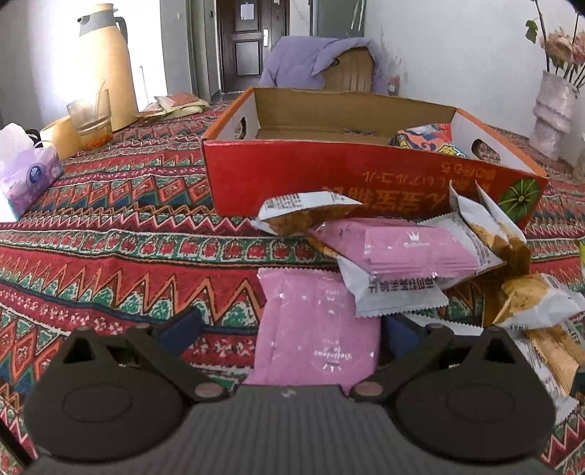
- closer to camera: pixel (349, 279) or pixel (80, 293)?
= pixel (349, 279)
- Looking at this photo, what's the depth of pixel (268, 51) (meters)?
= 3.620
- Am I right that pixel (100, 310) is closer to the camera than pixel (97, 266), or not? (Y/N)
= Y.
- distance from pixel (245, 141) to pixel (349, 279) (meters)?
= 0.116
